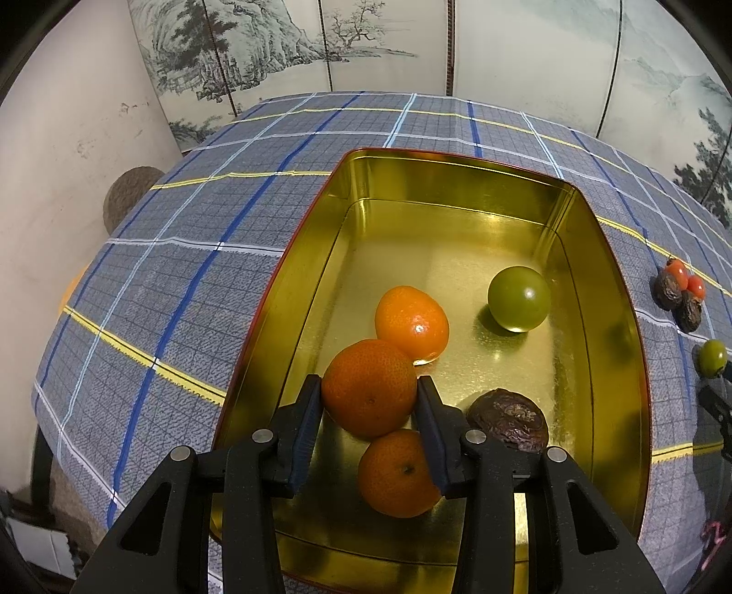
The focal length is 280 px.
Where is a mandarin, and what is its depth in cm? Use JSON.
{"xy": [369, 382], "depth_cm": 10.3}
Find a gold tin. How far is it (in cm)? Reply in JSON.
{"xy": [435, 223], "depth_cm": 19.6}
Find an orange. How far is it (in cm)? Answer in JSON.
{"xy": [395, 481], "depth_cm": 8.9}
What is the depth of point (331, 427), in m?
0.128
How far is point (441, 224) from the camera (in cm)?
19.5
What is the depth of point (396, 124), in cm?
31.4
